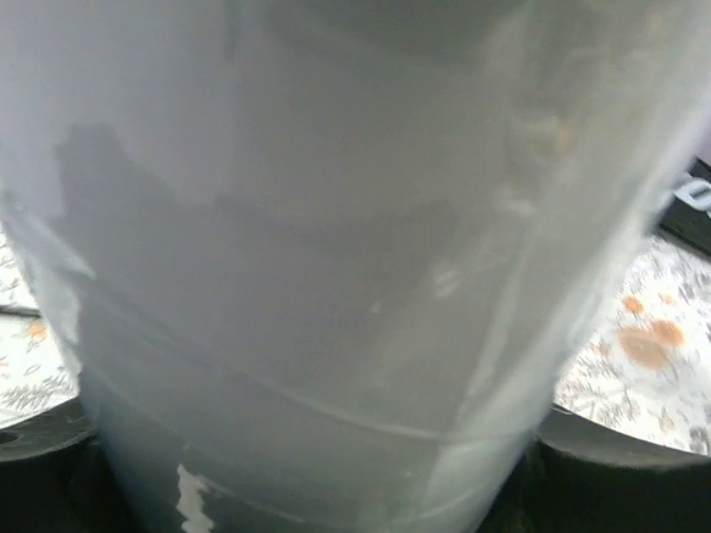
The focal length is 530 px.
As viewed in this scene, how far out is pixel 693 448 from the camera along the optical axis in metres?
0.42

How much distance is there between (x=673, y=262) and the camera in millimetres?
596

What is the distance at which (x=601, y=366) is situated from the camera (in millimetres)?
470

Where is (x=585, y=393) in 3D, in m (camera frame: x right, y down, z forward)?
(0.192, 0.106, 0.445)

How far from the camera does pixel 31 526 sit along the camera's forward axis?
58mm

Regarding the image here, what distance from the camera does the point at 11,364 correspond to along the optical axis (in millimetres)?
368

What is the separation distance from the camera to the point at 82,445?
7.3 cm

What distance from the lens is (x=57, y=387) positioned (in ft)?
1.19

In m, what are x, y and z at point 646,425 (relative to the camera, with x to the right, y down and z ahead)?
(0.236, 0.129, 0.434)

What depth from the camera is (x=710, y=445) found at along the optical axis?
0.43 m

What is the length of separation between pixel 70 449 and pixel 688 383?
1.736 ft

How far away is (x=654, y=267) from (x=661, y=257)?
2.4cm

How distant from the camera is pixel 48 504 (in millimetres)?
62

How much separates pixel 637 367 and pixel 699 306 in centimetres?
13.5

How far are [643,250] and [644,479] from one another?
62.6 centimetres

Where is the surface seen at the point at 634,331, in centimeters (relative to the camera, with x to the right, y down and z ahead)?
(26.4, 6.2, 51.0)
